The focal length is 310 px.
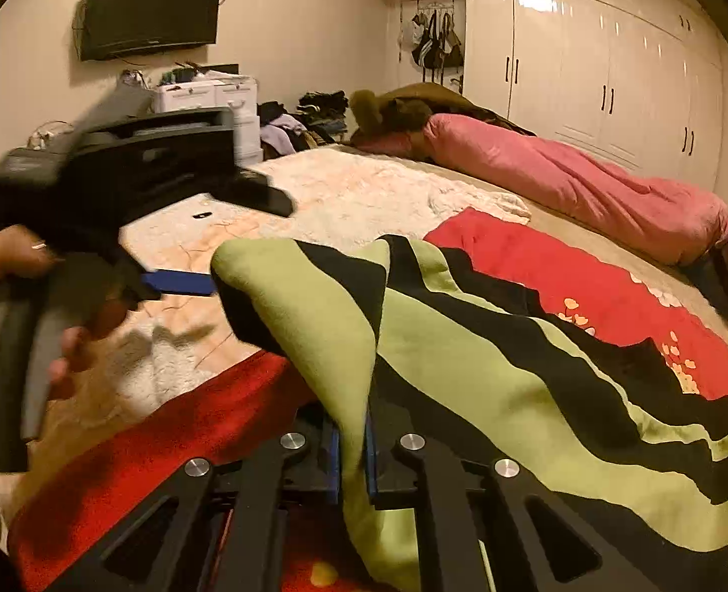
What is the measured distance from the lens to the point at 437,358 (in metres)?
0.14

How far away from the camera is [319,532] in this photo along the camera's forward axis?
0.11 metres

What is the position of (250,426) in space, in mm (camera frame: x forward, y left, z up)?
(154, 64, -74)

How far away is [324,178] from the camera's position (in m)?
0.60

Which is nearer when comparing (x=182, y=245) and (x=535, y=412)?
(x=535, y=412)

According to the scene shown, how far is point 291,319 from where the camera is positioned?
0.09m

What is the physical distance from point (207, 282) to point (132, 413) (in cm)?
11.4

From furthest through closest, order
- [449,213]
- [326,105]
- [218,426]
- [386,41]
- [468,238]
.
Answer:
[386,41] > [326,105] > [449,213] > [468,238] > [218,426]

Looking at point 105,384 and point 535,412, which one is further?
point 105,384

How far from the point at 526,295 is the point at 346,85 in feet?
9.10

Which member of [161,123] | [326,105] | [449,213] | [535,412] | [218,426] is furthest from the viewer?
[326,105]

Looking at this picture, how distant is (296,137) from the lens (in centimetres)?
153.7

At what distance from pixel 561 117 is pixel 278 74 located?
2107 mm

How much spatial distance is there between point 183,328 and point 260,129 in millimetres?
1586

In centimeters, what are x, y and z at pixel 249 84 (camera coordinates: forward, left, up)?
(123.6, 57.5, 110.3)

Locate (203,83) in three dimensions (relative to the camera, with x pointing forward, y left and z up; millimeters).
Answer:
(1017, 719, 986)

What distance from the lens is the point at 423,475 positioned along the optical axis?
6.2 cm

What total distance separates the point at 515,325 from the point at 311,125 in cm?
214.6

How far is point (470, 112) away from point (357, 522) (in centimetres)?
109.5

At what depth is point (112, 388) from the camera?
160 millimetres

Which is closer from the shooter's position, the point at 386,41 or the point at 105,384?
the point at 105,384

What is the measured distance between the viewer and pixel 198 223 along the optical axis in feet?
1.31

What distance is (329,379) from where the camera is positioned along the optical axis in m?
0.09
